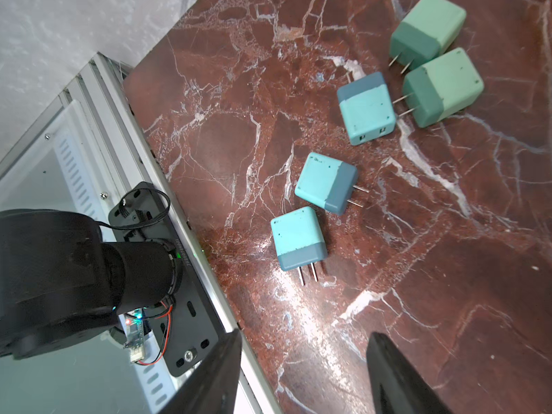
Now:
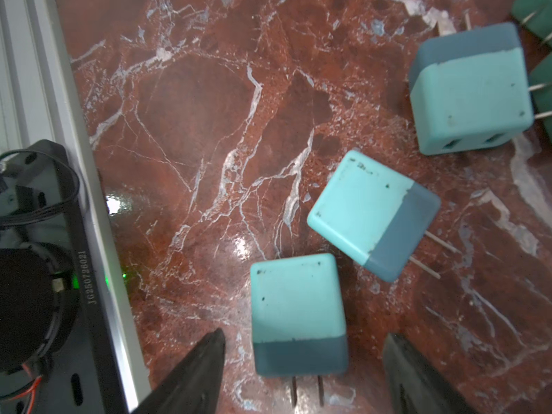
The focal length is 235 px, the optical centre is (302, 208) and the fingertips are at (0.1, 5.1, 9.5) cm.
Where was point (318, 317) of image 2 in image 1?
[306, 236]
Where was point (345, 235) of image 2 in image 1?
[313, 195]
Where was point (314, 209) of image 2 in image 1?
[296, 186]
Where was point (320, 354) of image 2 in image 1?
[310, 252]
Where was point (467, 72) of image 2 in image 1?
[360, 102]
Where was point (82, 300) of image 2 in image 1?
[184, 263]
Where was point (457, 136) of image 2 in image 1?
[361, 134]
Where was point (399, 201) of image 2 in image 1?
[335, 173]
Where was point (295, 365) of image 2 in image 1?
[299, 260]
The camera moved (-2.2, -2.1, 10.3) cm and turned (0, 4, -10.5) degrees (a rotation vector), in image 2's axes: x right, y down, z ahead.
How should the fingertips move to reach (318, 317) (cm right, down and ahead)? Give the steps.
In image 1: (306, 236)
Lens distortion: small
Without the rotation = (306, 236) rotated by (0, -4, 10.5) degrees = (284, 235)
Disparity in y = 235 - 317 = -82 px
Pixels from centre = 235 - 208 = 27 px
Depth = (focal length * move down - pixels from centre * move ahead) / disparity = (235 * (-2.1) - 27 * 10.3) / (-82) = (-493.5 - 278.1) / (-82) = -771.6 / (-82) = 9.4 cm
Right of the camera: about 0.7 cm
Down from the camera: about 4.0 cm
Offset = (right, down, depth) - fingertips = (0.7, 4.0, 9.4) - (0.1, 5.1, 9.5) = (0.6, -1.1, -0.1) cm
If I closed now, would that point be between the fingertips? yes
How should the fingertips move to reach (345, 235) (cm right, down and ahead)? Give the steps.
In image 1: (313, 195)
Lens distortion: small
Without the rotation = (313, 195) rotated by (0, -4, 10.5) degrees = (299, 196)
Disparity in x = 299 - 345 = -46 px
Pixels from centre = 299 - 302 = -3 px
Depth = (focal length * move right - pixels from centre * move ahead) / disparity = (235 * (-2.2) - (-3) * 10.3) / (-46) = (-517 - (-30.9)) / (-46) = -486.1 / (-46) = 10.6 cm
Right of the camera = (x - centre x) * depth / focal length = (345 - 302) * 10.6 / 235 = 1.9 cm
Down from the camera = (y - centre y) * depth / focal length = (235 - 208) * 10.6 / 235 = 1.2 cm
Offset = (right, down, depth) - fingertips = (1.9, 1.2, 10.6) - (0.1, 5.1, 9.5) = (1.8, -3.9, 1.1) cm
If I closed now, would that point be between the fingertips? no
